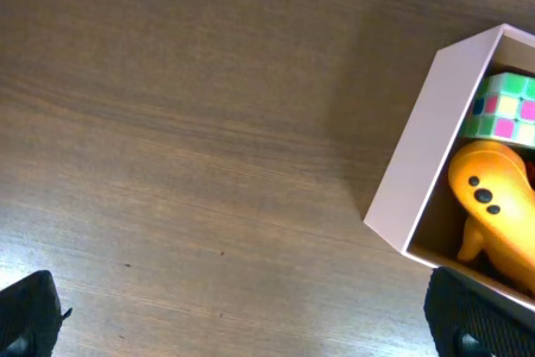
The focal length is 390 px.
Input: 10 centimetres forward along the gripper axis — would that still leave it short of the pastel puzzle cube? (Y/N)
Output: Y.
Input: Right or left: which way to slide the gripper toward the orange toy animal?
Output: Right.
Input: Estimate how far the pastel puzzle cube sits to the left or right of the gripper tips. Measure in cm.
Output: 23.2 centimetres right.
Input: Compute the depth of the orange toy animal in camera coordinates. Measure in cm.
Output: Approx. 32.2 centimetres.
